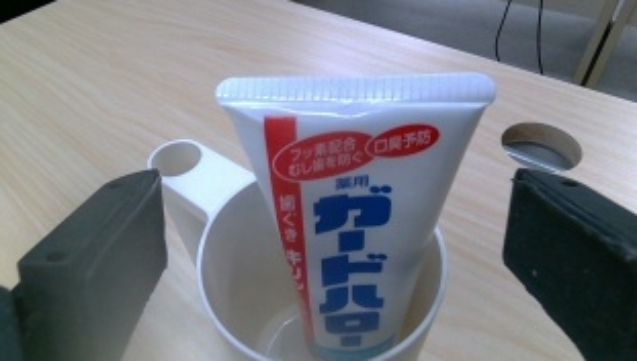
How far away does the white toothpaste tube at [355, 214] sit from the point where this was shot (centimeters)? 11.1 centimeters.
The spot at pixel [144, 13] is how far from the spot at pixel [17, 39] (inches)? 5.4 inches.
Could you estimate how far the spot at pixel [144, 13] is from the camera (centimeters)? 47.6 centimeters.
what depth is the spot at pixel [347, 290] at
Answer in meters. 0.130 meters.
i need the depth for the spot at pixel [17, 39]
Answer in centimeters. 45.5 centimeters.
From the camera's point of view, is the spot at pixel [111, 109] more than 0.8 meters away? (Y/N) N.
